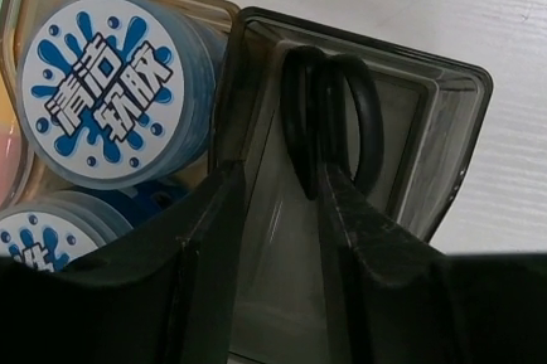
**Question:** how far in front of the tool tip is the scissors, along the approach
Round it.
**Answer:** 4 cm.

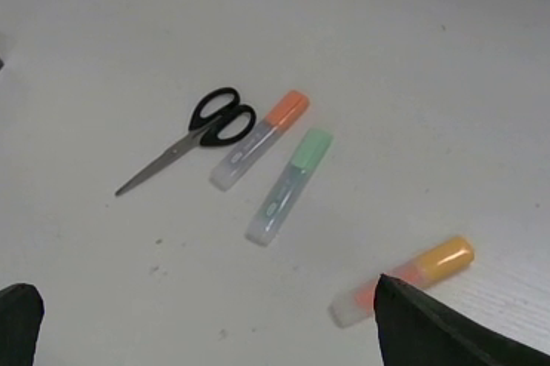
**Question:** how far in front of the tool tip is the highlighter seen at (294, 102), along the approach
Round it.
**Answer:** 36 cm.

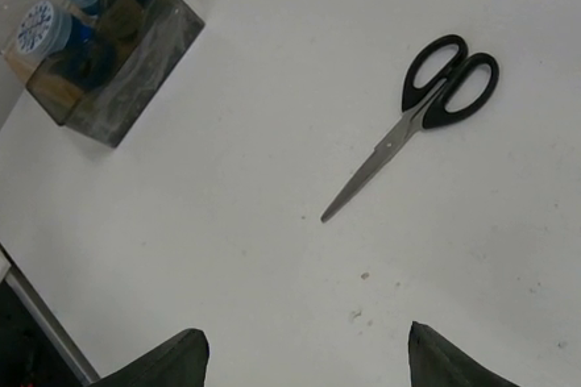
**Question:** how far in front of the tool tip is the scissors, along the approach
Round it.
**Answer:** 24 cm.

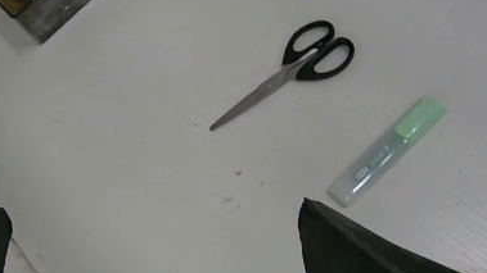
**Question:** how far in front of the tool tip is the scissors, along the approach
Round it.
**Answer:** 30 cm.

